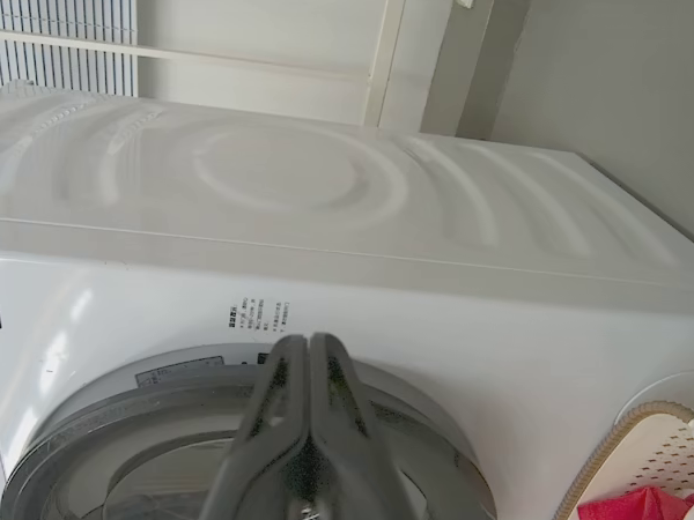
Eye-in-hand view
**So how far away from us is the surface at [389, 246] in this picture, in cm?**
Around 52.1 centimeters.

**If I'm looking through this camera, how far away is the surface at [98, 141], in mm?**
Around 659 millimeters.

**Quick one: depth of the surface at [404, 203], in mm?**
Around 626 millimeters.

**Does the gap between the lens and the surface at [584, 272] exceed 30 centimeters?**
Yes.

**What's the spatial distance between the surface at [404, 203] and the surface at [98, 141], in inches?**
Around 14.3 inches.

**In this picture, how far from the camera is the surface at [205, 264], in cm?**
Around 44.5 centimeters.

